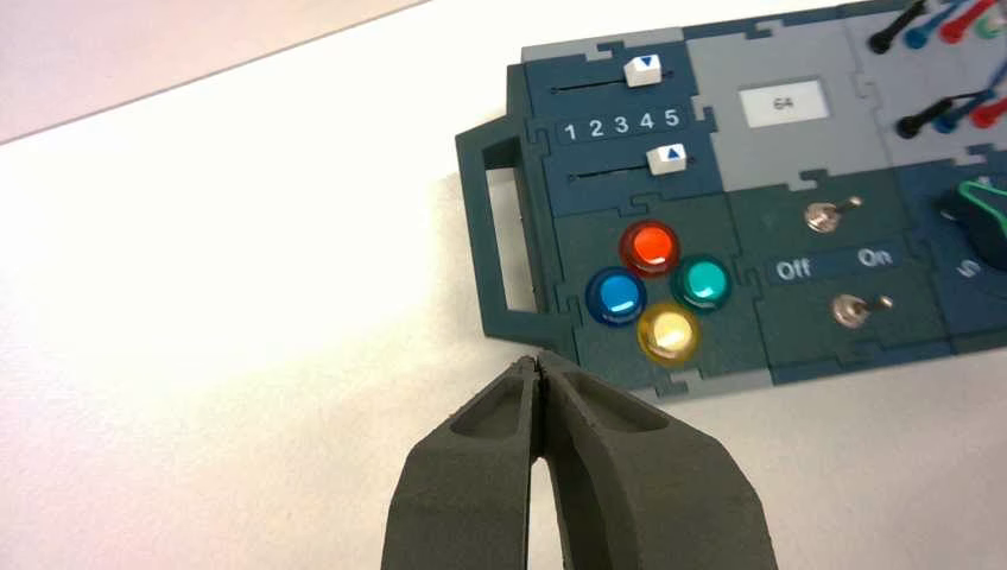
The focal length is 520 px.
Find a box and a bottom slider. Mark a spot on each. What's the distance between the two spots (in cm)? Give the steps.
Box: pixel (711, 297), depth ≈ 27.0 cm
Bottom slider: pixel (666, 159), depth ≈ 27.8 cm
Offset in the image plane ≈ 7.7 cm
Depth offset = 27.8 - 27.0 = 0.8 cm
Straight-line distance = √(offset in the image plane² + depth offset²) = √(7.7² + 0.8²) = 7.7 cm
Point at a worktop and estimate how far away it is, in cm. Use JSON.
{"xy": [236, 358], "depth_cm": 36.0}
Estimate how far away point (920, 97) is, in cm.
30.2
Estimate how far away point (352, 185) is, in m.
0.39
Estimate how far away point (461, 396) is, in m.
0.35
